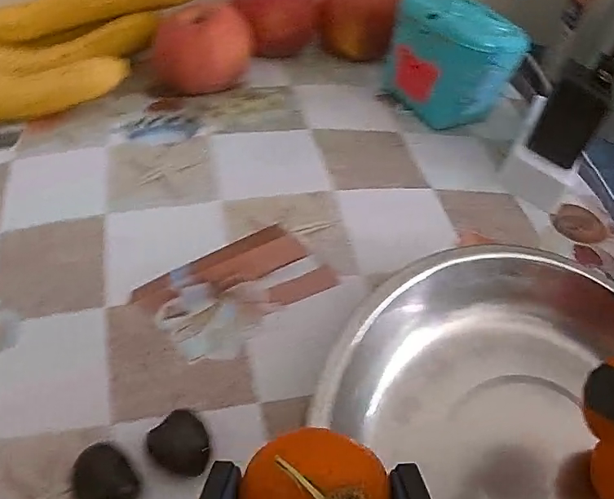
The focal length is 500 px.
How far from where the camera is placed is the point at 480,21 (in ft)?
1.030

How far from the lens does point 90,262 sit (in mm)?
247

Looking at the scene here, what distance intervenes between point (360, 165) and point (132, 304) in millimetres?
166

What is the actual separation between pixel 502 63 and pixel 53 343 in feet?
1.093

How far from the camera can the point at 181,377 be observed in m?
0.214

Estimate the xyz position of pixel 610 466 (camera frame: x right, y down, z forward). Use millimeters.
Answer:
(142, 94, 185)

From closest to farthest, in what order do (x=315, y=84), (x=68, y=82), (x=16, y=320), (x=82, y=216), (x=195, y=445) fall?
(x=195, y=445), (x=16, y=320), (x=82, y=216), (x=68, y=82), (x=315, y=84)

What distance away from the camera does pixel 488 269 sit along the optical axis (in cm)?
24.4

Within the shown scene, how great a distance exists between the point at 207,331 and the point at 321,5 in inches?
11.99

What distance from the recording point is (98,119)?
1.056 feet

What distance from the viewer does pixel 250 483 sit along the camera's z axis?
9.7 cm

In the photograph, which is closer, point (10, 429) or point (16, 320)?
point (10, 429)

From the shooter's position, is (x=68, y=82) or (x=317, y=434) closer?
(x=317, y=434)

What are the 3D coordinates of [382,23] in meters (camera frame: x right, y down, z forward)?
(0.061, -0.191, 0.385)

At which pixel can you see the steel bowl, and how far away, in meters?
[430,325], 0.238 meters

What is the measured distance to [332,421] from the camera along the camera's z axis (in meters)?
0.181

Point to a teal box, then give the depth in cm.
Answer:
(452, 58), 31.6 cm

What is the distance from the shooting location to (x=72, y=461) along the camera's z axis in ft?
0.597

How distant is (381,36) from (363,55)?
0.023 meters
